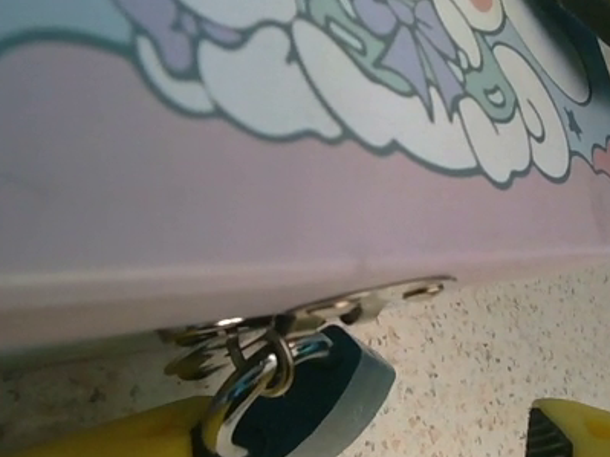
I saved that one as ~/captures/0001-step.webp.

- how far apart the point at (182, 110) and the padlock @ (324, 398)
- Somewhere around 63 mm.
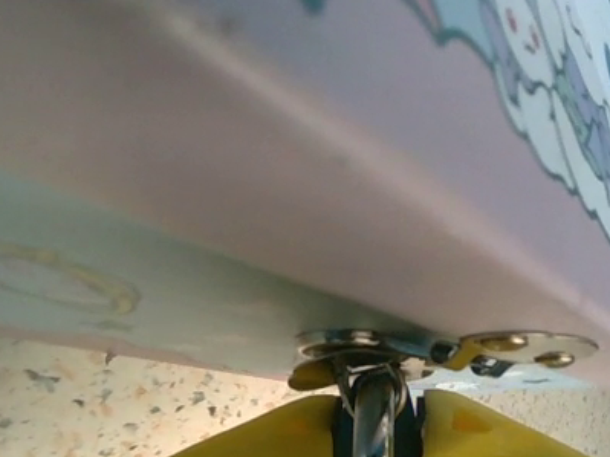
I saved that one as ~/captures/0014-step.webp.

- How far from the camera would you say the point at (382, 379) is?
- The depth is 77 mm.
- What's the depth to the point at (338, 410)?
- Estimated at 83 mm.
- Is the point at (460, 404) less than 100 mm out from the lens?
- yes
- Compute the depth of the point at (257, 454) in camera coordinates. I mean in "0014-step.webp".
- That's 73 mm.
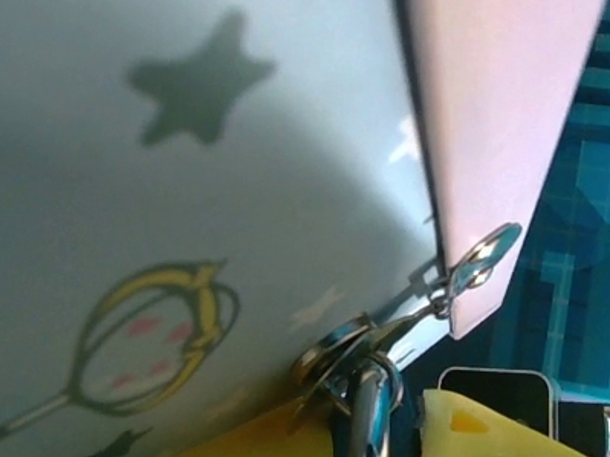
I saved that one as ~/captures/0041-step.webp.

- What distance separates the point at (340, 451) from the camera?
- Approximately 74 mm.
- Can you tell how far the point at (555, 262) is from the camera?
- It's about 626 mm away.
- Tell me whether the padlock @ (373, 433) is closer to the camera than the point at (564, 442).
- yes
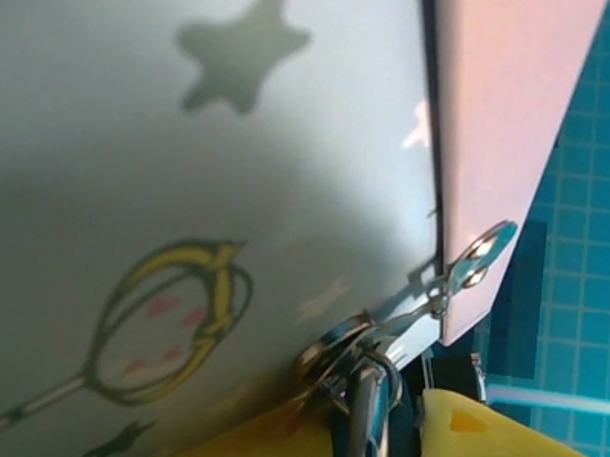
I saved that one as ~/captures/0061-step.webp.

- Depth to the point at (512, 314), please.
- 645 mm, roughly.
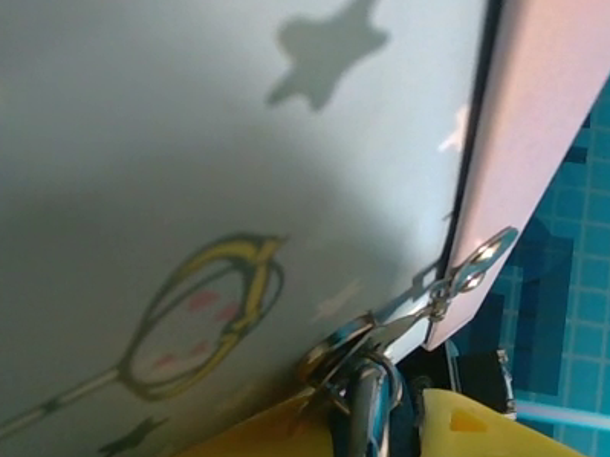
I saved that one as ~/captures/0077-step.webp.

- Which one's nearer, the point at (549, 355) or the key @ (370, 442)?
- The key @ (370, 442) is nearer.
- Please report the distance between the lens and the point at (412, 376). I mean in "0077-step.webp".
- It's 216 mm away.
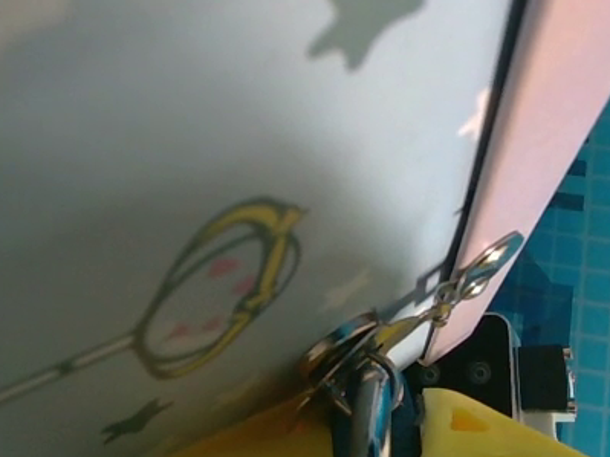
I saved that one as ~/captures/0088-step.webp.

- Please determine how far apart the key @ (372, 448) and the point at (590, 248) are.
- I'd say 670 mm.
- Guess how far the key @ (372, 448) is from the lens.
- It's roughly 64 mm from the lens.
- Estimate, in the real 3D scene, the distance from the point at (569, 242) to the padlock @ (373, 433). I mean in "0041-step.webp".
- That's roughly 626 mm.
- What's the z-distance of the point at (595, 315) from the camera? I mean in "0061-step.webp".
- Somewhere near 627 mm.
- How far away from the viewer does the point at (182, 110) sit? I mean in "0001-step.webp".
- Looks like 37 mm.
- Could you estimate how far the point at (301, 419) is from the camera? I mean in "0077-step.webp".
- That's 82 mm.
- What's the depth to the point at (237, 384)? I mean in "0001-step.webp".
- Its depth is about 78 mm.
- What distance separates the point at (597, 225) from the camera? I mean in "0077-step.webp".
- That's 641 mm.
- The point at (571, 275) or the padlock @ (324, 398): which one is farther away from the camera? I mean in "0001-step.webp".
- The point at (571, 275) is deeper.
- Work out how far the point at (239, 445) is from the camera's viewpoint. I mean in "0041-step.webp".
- I'd estimate 75 mm.
